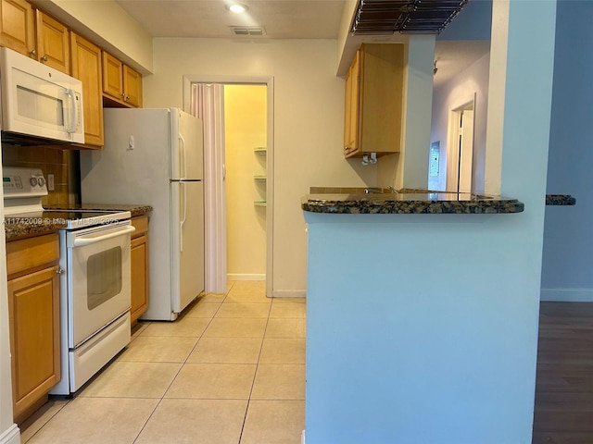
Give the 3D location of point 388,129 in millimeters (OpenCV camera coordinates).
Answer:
(634, -634, 2861)

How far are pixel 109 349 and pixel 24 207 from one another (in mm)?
986

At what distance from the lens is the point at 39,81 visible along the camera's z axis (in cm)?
217

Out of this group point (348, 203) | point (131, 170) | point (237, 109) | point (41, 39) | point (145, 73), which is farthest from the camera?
point (237, 109)

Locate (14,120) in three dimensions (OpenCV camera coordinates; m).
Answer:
(-1.36, -0.49, 2.00)

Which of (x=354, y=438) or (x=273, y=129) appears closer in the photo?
(x=354, y=438)

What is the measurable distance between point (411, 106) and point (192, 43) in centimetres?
216

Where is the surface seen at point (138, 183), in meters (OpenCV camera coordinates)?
(-1.18, -0.29, 3.12)

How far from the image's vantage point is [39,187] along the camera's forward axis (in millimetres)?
2604

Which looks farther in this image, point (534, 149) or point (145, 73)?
point (145, 73)

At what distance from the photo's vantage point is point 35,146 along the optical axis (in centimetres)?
278

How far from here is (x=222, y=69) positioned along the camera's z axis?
377cm

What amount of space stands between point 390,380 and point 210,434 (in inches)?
34.1

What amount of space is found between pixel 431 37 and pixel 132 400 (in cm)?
271

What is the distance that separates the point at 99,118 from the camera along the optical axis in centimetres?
297

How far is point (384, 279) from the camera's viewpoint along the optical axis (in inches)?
54.5

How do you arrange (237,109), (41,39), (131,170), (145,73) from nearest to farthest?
(41,39)
(131,170)
(145,73)
(237,109)

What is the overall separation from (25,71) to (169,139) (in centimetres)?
110

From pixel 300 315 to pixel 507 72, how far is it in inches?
97.8

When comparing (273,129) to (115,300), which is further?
(273,129)

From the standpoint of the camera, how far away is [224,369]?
2.41 metres

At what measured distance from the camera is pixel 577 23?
3584 millimetres

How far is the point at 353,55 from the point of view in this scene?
319 centimetres
